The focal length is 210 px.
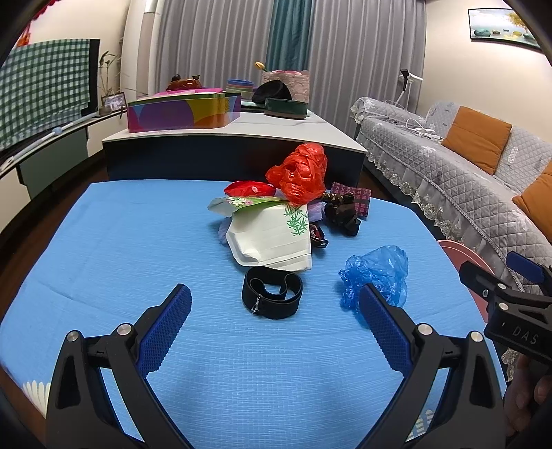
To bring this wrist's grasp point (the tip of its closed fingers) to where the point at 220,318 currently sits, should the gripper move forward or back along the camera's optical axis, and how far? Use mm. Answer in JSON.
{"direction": "forward", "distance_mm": 51}

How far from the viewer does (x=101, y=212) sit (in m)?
0.285

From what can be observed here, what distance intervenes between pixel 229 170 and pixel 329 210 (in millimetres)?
206

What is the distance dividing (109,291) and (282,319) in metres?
0.194

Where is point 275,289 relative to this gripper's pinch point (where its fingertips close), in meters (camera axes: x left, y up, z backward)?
(0.001, -0.034, -0.088)

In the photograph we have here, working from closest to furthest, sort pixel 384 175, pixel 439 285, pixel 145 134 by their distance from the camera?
pixel 439 285 → pixel 145 134 → pixel 384 175

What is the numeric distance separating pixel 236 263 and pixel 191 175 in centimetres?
24.4

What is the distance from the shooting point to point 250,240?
0.747 ft

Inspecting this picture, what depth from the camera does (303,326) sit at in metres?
0.185

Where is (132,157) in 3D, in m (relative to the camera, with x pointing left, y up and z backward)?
(0.312, 0.147, -0.366)

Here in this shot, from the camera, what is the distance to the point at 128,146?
35.2 cm

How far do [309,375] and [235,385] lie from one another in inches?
2.43

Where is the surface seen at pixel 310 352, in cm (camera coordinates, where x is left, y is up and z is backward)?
(-3.0, -11.3, -16.3)

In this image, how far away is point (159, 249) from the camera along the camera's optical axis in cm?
24.2

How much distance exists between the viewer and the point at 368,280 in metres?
0.192

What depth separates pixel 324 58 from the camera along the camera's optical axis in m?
1.586

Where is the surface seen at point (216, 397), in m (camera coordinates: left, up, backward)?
(0.046, -0.134, -0.120)

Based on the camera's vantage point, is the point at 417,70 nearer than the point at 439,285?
No

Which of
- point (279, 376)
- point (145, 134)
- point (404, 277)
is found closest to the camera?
point (279, 376)

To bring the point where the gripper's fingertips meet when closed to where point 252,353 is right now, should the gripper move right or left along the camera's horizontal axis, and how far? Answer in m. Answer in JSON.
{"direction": "left", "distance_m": 0.021}

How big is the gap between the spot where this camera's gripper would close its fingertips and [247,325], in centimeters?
8.0

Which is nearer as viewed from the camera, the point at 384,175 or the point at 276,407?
the point at 276,407

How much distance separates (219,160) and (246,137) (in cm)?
6.8

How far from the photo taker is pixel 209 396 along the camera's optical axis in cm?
12.0

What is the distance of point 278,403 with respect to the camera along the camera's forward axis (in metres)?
0.123

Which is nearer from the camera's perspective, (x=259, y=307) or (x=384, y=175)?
(x=259, y=307)

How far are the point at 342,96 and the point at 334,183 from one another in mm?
1986
